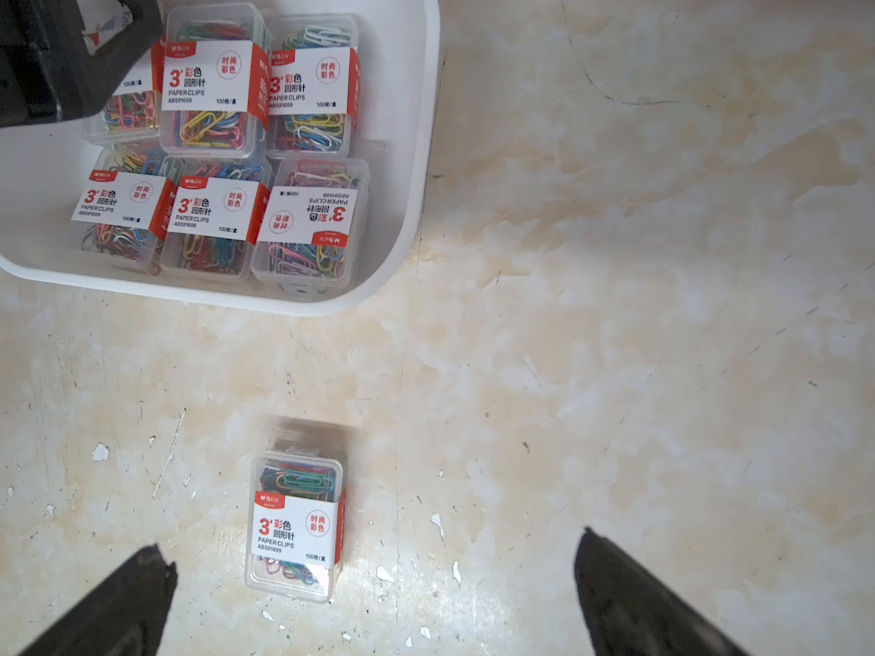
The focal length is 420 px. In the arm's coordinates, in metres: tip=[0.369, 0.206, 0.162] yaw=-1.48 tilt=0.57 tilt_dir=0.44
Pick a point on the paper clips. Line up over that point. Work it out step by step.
Paper clips: pixel (214, 81)
Spot straight below the gripper: (432, 446)
Gap right in the picture ~ -0.107 m
Gap up in the picture ~ 0.178 m
Picture right, in the arm's axes = (cos(yaw), sin(yaw)) = (cos(-1.48), sin(-1.48)) = (0.091, -0.996)
Picture up, in the arm's axes = (-sin(yaw), cos(yaw)) = (0.996, 0.091)
Move = gap right * picture right + gap up * picture up = -0.107 * (0.091, -0.996) + 0.178 * (0.996, 0.091) = (0.168, 0.123) m
Goal = tip + move = (0.369, 0.206) + (0.168, 0.123) = (0.537, 0.329) m
Distance to move = sqrt(0.168**2 + 0.123**2) = 0.208 m
Lined up before moving (within 0.02 m)? 0.208 >= 0.02, so no
